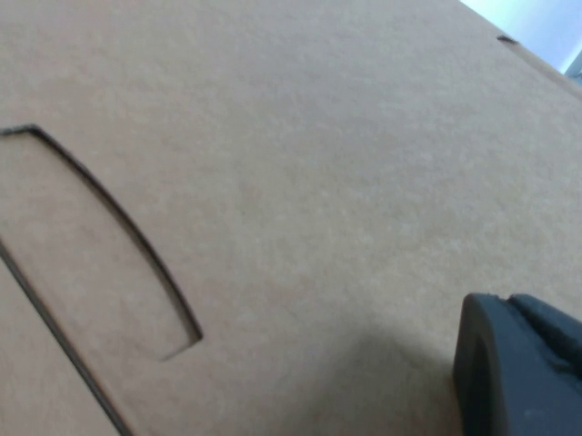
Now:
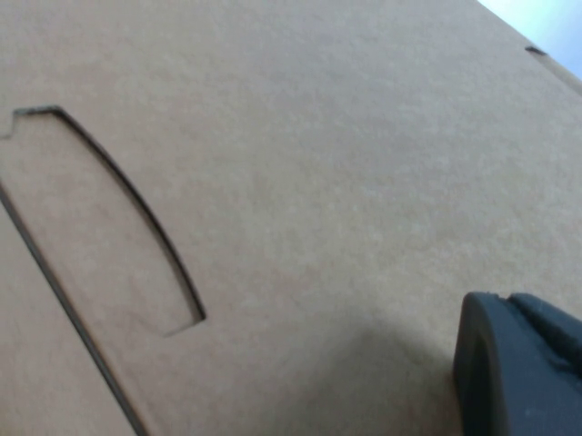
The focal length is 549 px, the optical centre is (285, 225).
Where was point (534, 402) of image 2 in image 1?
on the gripper
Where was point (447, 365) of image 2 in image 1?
moved
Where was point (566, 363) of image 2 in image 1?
on the gripper
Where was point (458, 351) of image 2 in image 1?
on the gripper
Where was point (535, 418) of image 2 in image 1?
on the gripper
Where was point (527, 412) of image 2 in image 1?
on the gripper
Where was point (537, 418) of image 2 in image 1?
on the gripper
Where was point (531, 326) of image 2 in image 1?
on the gripper
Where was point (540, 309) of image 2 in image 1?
on the gripper
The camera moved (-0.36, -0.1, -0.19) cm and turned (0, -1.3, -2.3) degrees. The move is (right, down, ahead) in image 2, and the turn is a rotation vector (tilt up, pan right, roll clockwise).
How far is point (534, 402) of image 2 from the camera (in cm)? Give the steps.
Match in image 1: it moves with the camera, so can't triangulate
Depth ≈ 7.0 cm
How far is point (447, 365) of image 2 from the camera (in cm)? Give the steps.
Match in image 1: it moved, so can't triangulate
Depth ≈ 11.8 cm
